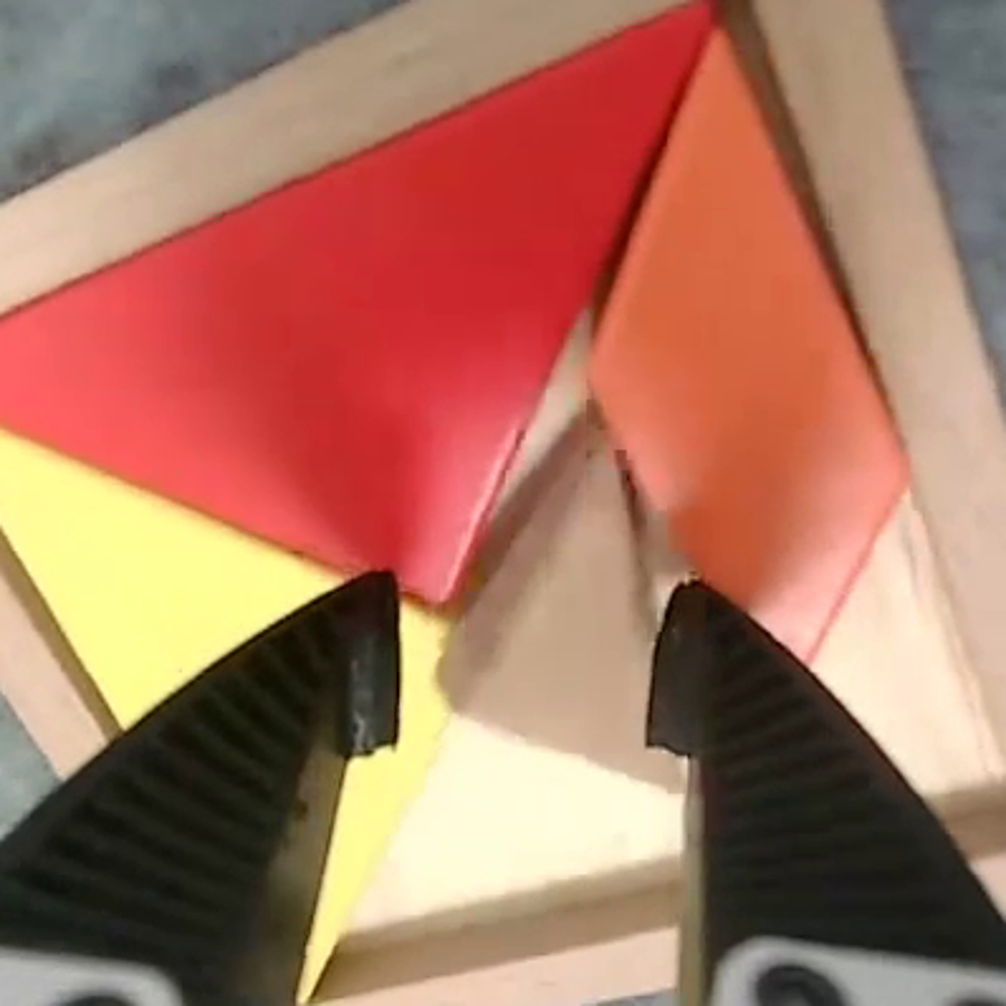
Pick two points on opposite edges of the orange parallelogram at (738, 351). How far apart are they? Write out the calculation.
Physical span ≈ 2.5 cm
Edges: (603, 409), (845, 307)
Span in the image = √((845 − 603)² + (409 − 307)²) = 263 px
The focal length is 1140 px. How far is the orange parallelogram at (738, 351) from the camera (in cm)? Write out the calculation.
Distance = focal length × physical span / span in the image = 1140 × 2.5 / 263 = 10.8 cm
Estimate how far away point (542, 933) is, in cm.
15.4
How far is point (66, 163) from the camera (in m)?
0.127
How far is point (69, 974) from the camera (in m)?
0.073
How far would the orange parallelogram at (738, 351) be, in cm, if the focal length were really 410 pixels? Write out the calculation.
Distance = focal length × physical span / span in the image = 410 × 2.5 / 263 = 3.9 cm
